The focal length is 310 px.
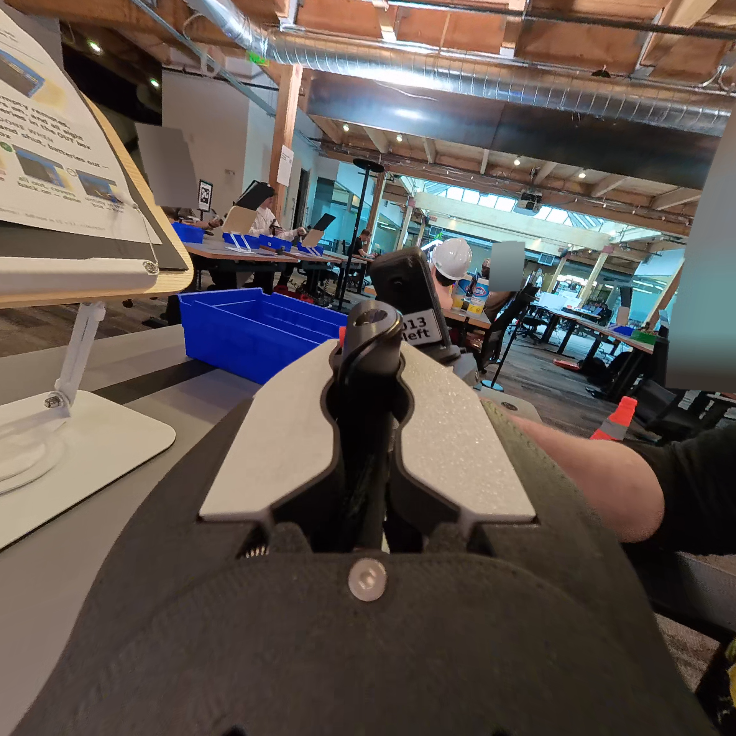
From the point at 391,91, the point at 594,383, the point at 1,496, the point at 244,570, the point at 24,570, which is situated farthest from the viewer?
the point at 594,383

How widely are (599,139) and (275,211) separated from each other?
3.90m

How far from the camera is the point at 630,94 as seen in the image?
8.918ft

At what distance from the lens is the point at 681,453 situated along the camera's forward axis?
1.071 ft

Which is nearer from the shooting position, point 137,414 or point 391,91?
point 137,414

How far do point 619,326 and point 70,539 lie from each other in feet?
16.49

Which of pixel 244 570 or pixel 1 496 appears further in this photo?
pixel 1 496

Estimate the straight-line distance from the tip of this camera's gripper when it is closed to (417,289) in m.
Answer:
0.11

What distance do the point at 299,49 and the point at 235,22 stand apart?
0.64 metres

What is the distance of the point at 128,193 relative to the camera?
30.4 centimetres

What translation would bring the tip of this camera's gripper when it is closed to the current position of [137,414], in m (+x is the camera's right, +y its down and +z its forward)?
(-0.263, 0.063, 0.208)

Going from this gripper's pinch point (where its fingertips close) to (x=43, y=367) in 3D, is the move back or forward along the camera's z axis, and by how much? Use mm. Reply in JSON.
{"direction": "forward", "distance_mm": 253}

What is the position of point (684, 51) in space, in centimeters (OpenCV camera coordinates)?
(283.9, -284.5, 277.3)

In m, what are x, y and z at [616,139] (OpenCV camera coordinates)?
(2.640, -2.421, 3.275)

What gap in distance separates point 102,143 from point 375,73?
4128 millimetres

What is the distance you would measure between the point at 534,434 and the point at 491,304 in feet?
6.70

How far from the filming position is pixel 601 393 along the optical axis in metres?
3.71

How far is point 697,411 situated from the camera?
2.26m

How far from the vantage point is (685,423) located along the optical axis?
2077 millimetres

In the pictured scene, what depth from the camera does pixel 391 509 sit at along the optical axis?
0.12m

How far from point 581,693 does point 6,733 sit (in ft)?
0.82

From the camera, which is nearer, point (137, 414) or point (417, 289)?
point (417, 289)

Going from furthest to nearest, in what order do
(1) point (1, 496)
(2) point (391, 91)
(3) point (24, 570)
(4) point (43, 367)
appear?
(2) point (391, 91) → (4) point (43, 367) → (1) point (1, 496) → (3) point (24, 570)

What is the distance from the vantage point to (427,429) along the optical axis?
82mm

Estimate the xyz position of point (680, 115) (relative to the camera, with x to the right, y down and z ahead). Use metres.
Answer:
(2.730, -2.205, 2.693)

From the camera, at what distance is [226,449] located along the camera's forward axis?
0.249 ft

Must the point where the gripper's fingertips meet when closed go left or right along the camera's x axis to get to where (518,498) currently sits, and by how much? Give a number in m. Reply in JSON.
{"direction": "right", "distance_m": 0.031}
